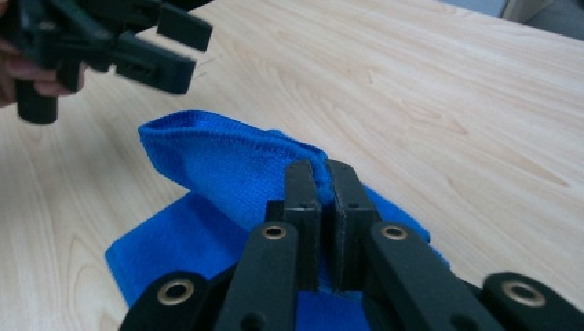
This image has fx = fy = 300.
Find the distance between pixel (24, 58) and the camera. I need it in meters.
0.187 meters

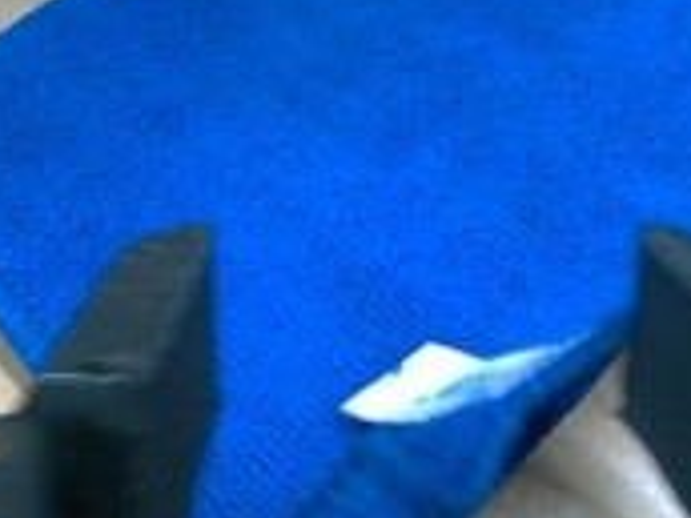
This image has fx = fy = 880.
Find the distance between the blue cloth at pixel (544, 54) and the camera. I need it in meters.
0.170 meters

